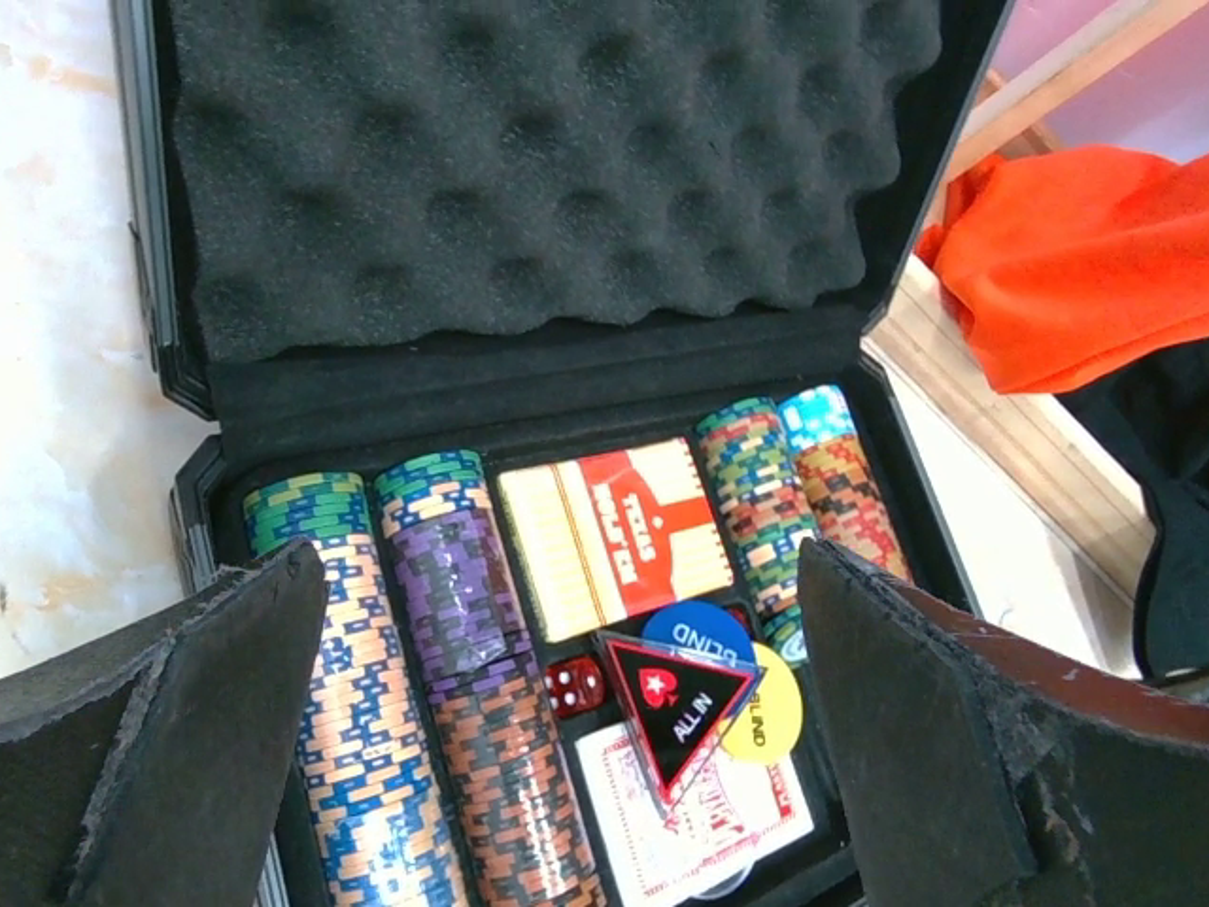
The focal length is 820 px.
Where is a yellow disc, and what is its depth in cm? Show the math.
Location: (766, 732)
Endpoints: (753, 762), (785, 663)
Size in pixels = sqrt((785 - 753)**2 + (762 - 663)**2) = 104 px
True size ~ 4.1 cm
Distance from the camera = focal length * true size / size in pixels = 820 * 4.1 / 104 = 32.3 cm
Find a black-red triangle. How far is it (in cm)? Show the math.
Location: (677, 722)
Endpoints: (652, 767), (681, 655)
Size in pixels = sqrt((681 - 652)**2 + (767 - 655)**2) = 116 px
True size ~ 4.2 cm
Distance from the camera = focal length * true size / size in pixels = 820 * 4.2 / 116 = 29.7 cm
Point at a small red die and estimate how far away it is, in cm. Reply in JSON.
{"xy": [577, 688], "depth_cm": 29.6}
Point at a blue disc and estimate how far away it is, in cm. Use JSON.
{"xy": [694, 624], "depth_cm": 31.9}
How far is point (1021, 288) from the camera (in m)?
0.391
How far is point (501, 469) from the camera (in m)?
0.313
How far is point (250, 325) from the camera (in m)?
0.245
